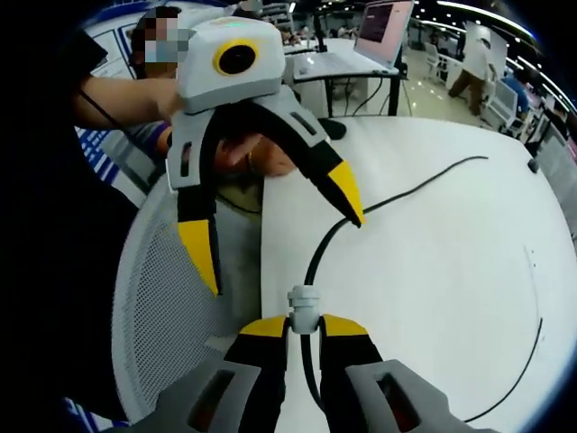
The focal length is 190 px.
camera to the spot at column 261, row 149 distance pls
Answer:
Approximately 345 mm.
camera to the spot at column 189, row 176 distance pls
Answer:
Approximately 102 mm.
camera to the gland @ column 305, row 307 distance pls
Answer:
Approximately 114 mm.
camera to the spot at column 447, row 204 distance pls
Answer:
Approximately 278 mm.
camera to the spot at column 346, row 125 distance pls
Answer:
Approximately 430 mm.
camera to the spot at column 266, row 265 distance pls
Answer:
Approximately 280 mm.
